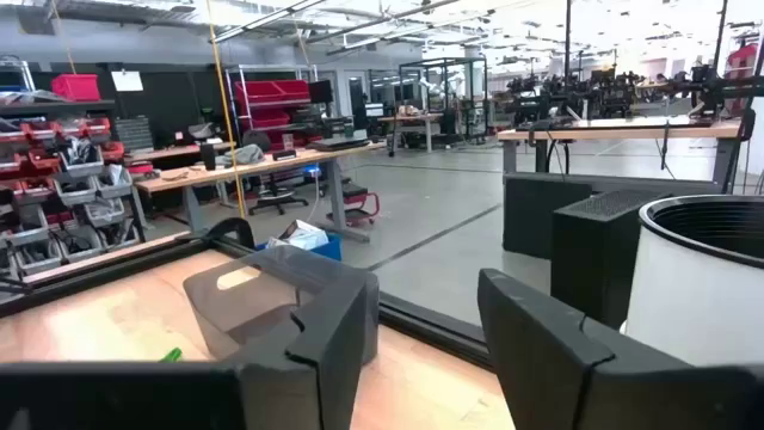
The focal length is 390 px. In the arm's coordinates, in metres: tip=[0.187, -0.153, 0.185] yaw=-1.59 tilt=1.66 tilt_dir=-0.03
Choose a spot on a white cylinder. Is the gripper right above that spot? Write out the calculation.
White cylinder: at (696, 305)
Going straight down, the gripper lands: below the image
Offset right in the image ≈ 0.092 m
Offset up in the image ≈ 0.014 m
Image right, in the arm's axes = (cos(yaw), sin(yaw)) = (cos(-1.59), sin(-1.59)) = (-0.019, -1.000)
Image up, in the arm's axes = (-sin(yaw), cos(yaw)) = (1.000, -0.019)
Move = offset right × image right + offset up × image up = 0.092 × (-0.019, -1.000) + 0.014 × (1.000, -0.019) = (0.012, -0.092) m
New position = tip + move = (0.187, -0.153) + (0.012, -0.092) = (0.199, -0.245) m
Distance to move = √(0.012² + (-0.092)²) = 0.093 m
Lined up (within 0.02 m)? 0.093 ≥ 0.02, so no
